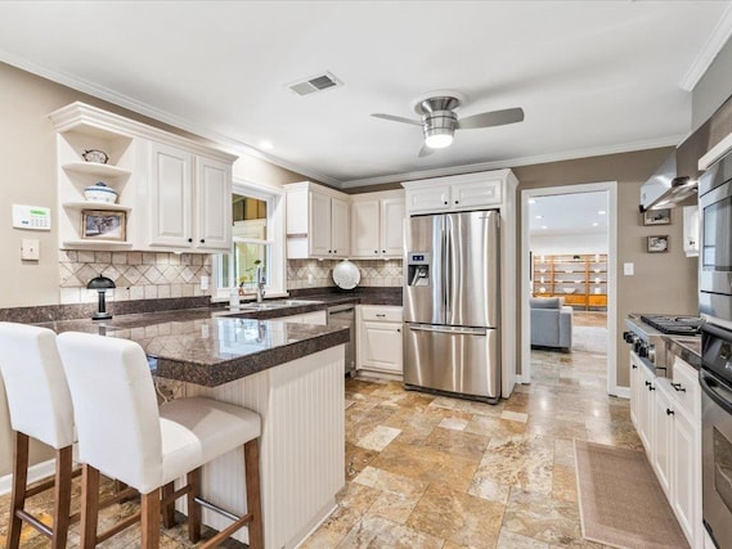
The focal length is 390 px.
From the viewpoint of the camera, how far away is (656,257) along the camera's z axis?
3.79 metres

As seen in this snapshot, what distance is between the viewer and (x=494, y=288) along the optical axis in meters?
3.72

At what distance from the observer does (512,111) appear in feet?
7.82

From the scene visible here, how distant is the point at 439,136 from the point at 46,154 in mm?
2537

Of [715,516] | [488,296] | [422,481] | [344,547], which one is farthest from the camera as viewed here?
[488,296]

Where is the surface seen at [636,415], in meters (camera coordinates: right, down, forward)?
(1.82, 0.96, 2.73)

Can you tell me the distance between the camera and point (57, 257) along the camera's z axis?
233 centimetres

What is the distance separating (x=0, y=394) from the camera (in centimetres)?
211

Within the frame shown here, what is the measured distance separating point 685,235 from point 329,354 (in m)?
3.56

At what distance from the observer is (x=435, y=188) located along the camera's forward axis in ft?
13.4

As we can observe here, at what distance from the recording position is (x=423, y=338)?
13.2 feet

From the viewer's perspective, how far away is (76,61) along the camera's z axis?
7.23 ft

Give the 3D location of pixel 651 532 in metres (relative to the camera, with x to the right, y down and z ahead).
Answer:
(1.35, 1.23, 1.92)

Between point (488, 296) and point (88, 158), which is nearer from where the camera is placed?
point (88, 158)

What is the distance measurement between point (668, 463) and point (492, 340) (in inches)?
72.3

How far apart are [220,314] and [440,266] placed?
212 centimetres

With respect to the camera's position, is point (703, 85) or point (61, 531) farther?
point (703, 85)

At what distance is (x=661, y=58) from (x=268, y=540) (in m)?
3.21

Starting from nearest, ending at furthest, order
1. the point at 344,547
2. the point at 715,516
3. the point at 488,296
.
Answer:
the point at 715,516
the point at 344,547
the point at 488,296

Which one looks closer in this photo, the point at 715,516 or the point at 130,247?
the point at 715,516

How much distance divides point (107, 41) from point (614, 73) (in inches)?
117

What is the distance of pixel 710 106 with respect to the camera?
2.33m

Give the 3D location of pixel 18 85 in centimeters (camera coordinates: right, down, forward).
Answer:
(-201, -109, 217)
